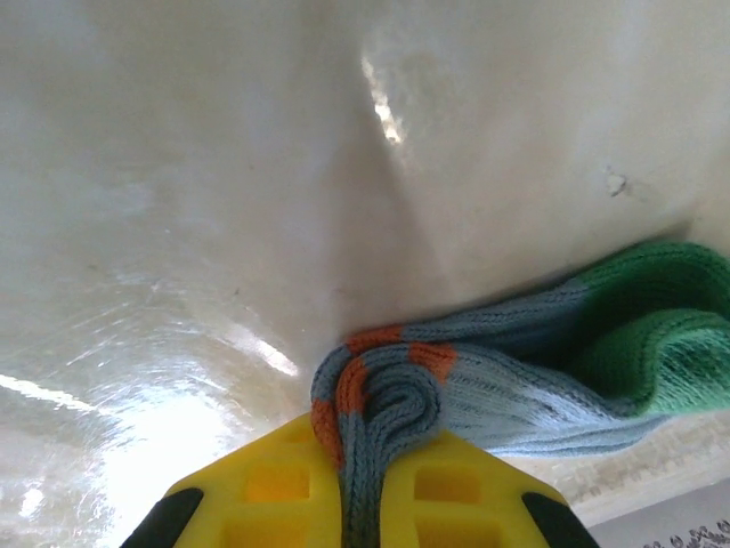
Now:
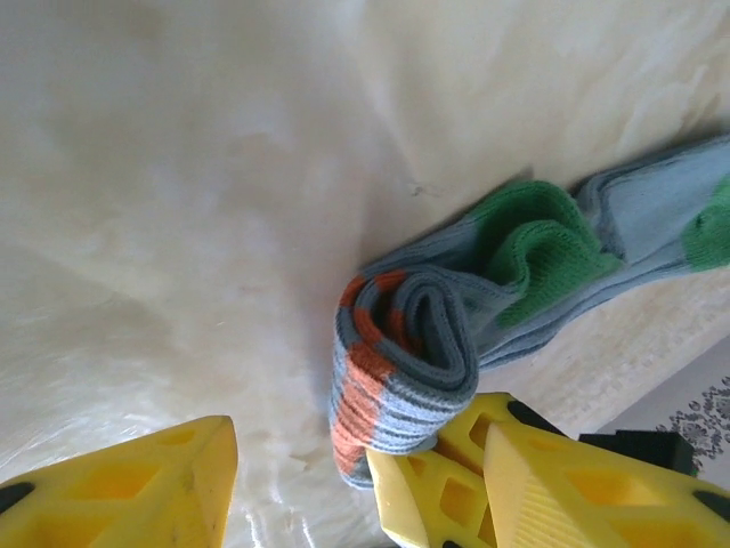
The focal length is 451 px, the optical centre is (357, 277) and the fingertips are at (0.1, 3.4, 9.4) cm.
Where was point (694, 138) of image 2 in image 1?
out of view
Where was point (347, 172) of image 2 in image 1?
[535, 145]
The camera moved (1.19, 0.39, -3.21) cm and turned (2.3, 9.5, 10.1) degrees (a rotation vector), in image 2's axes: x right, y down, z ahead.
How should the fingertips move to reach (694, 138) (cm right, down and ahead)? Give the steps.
Same point in image 1: out of view, so can't triangulate
Depth by eye ≈ 16.1 cm
Right of the camera ≈ 12.2 cm
Down from the camera ≈ -5.0 cm
Offset = (right, down, depth) − fingertips = (12.2, -5.0, 16.1) − (0.1, 3.4, 9.4) = (12.1, -8.4, 6.7) cm
Between the fingers? no
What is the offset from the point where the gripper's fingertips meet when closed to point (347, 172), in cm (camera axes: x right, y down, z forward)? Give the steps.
Same point in image 1: (535, 145)
Lens distortion: small
With the camera's turn undone = (535, 145) rotated by (-2.3, -9.5, -10.1) degrees = (430, 149)
Disparity in x = 430 − 347 = 83 px
Pixels from centre = 430 − 357 = 73 px
Depth = (focal length × move right − pixels from centre × move ahead) ÷ disparity = (451 × 1.19 − 73 × (-3.21)) ÷ 83 = (536.69 − (-234.33)) ÷ 83 = 771.02 ÷ 83 = 9.3 cm
Right of the camera = (x − centre x) × depth ÷ focal length = (347 − 357) × 9.3 ÷ 451 = -0.2 cm
Down from the camera = (y − centre y) × depth ÷ focal length = (172 − 277) × 9.3 ÷ 451 = -2.2 cm
Offset = (right, down, depth) − fingertips = (-0.2, -2.2, 9.3) − (0.1, 3.4, 9.4) = (-0.3, -5.6, -0.1) cm
Between the fingers? no
